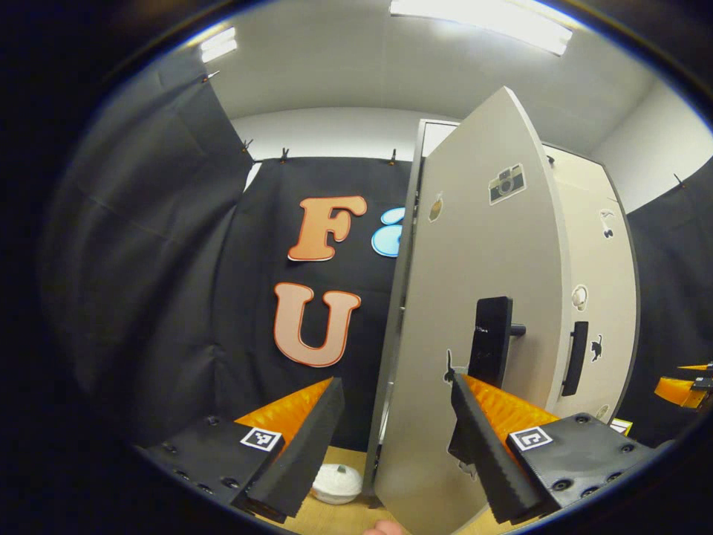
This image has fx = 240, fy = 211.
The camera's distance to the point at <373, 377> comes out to 32 inches.
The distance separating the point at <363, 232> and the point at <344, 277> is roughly 9 inches.
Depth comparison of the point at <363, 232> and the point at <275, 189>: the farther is the point at <275, 189>.
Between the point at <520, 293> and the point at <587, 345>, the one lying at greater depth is the point at <587, 345>.
